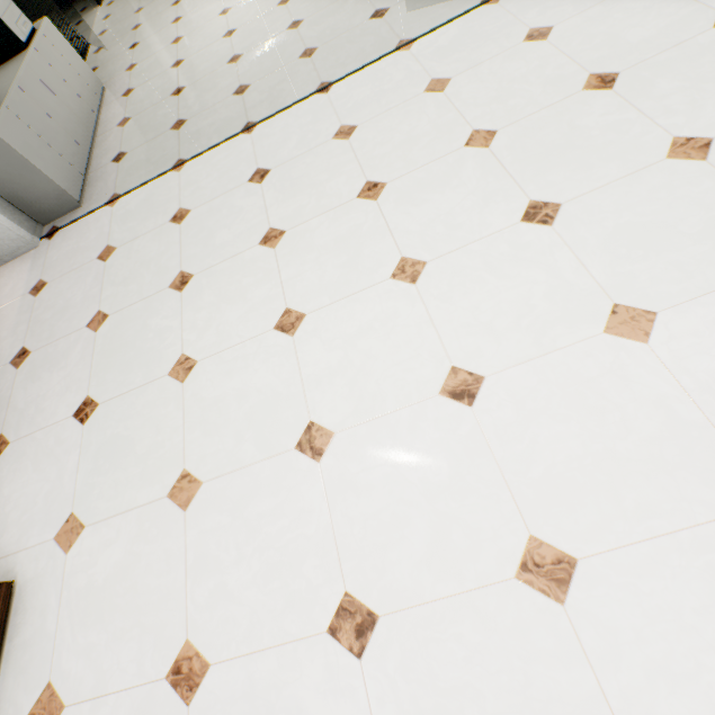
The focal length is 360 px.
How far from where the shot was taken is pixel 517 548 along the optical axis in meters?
1.33

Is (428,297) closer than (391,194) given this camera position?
Yes

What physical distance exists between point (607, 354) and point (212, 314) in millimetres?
2198

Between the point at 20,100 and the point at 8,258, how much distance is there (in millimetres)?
1469

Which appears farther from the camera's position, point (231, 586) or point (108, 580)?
point (108, 580)

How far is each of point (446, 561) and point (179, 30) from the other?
23.0 feet

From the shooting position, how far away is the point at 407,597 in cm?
137

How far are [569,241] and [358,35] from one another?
3.07 m

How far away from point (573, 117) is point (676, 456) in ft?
6.44

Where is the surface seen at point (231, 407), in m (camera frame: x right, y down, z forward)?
(-0.70, 0.28, 2.00)

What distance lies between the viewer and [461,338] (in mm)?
1756

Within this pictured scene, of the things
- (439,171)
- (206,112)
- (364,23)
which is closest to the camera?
(439,171)

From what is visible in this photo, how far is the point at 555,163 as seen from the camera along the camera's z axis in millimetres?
2029

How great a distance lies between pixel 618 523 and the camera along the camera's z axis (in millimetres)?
1273

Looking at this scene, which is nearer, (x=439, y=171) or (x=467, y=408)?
(x=467, y=408)

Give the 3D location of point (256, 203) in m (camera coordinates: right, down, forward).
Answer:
(-0.77, -1.17, 2.75)

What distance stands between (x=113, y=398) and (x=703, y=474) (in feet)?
9.80

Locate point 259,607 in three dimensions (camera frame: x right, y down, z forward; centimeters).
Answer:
(-41, 106, 152)

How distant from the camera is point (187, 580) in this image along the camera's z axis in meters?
1.66

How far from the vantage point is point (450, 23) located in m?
2.97

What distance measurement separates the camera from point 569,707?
1119 mm

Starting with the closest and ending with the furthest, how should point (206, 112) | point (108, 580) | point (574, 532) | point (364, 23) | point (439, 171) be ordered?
1. point (574, 532)
2. point (108, 580)
3. point (439, 171)
4. point (364, 23)
5. point (206, 112)

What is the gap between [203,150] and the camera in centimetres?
335
